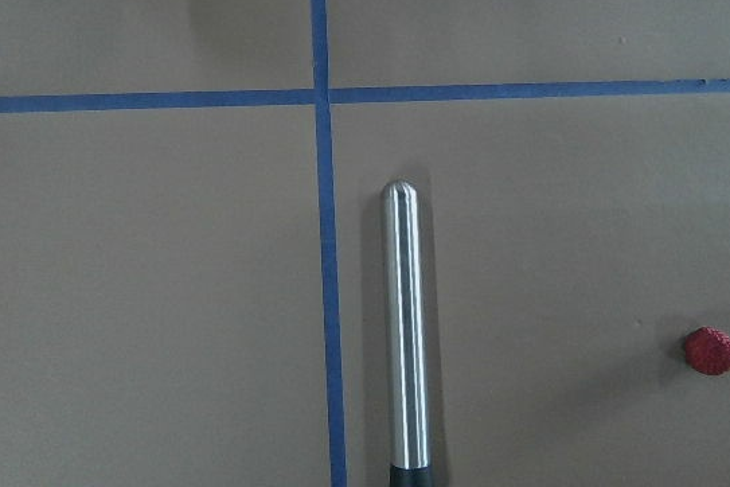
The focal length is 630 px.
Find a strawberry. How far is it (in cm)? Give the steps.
Pixel: (711, 353)
Edges: (692, 368), (727, 334)
Apparent size = √((727 - 692)² + (368 - 334)²) = 49 px
Physical size ≈ 3.1 cm
Depth = focal length × physical size / apparent size = 630 × 3.1 / 49 = 39.9 cm
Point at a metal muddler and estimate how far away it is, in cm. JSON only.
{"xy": [402, 334], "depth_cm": 39.0}
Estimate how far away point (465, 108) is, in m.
0.412
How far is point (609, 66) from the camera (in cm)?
42.4
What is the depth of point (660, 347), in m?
0.420
